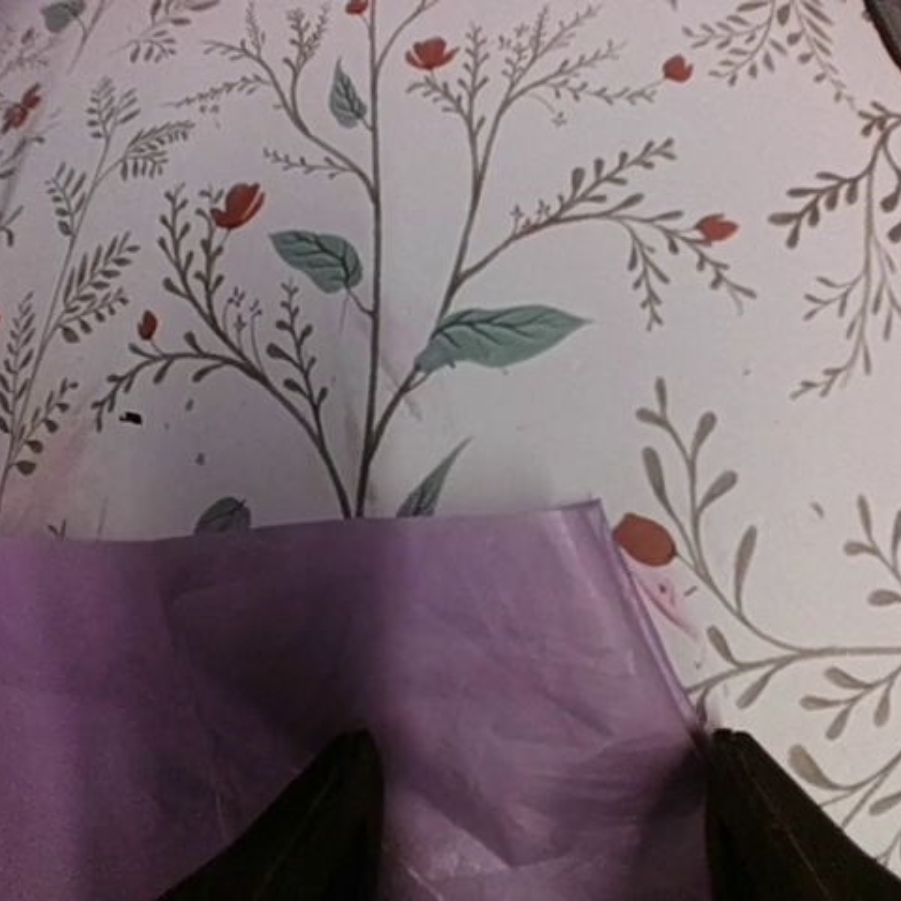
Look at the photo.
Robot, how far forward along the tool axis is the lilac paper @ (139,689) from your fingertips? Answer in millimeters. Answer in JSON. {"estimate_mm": 8}
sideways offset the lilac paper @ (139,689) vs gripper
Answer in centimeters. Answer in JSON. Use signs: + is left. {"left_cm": 7.8}
